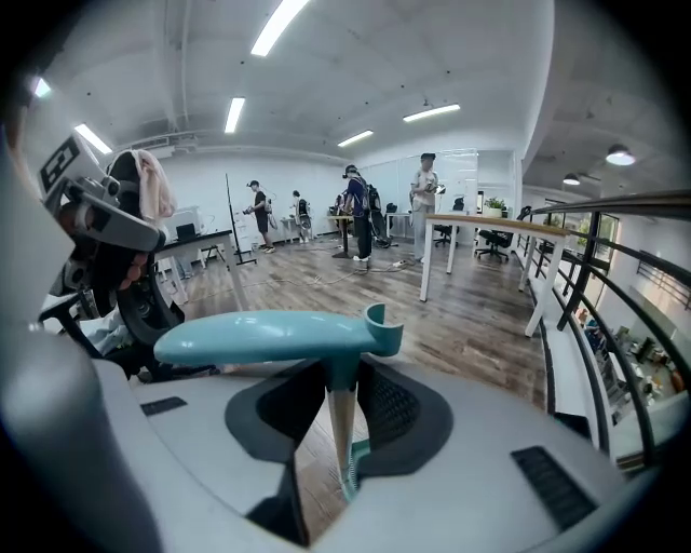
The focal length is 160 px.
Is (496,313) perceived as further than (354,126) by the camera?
No

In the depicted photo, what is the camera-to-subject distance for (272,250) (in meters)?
3.983

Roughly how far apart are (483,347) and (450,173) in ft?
14.506

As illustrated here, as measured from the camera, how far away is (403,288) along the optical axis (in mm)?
1679

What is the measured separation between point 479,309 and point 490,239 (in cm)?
221.3

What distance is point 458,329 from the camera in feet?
3.329

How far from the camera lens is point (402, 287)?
1.708m

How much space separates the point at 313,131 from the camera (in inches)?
168.67

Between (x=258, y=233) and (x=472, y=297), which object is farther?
(x=258, y=233)

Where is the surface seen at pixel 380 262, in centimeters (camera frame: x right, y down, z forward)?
(55.3, -19.1, 253.4)

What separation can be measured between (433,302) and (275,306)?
1.484m

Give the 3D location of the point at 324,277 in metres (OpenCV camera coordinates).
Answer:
(-0.277, 0.025, 2.136)

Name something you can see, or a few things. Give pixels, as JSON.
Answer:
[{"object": "handle", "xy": [270, 335]}]

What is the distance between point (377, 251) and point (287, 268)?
1794 millimetres

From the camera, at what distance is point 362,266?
2.433 meters

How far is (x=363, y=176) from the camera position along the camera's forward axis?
5.305m

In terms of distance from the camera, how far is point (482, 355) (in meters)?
0.771

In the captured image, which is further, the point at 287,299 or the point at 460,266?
the point at 460,266
